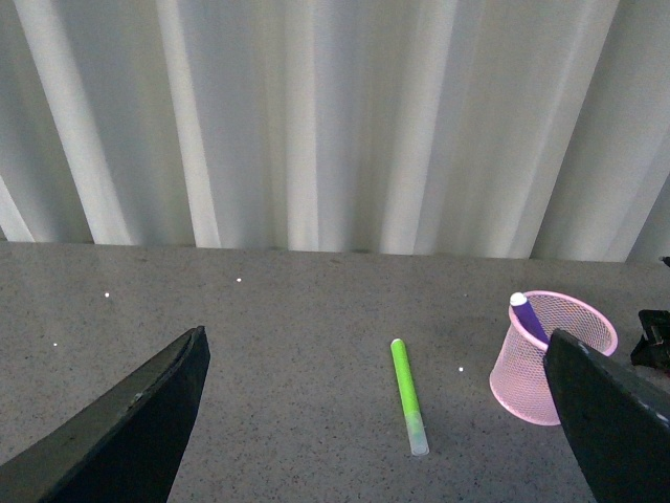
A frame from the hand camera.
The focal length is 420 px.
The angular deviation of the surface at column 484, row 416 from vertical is 90°.
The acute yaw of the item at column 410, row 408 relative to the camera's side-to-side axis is 87°.
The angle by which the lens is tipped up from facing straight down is 59°.
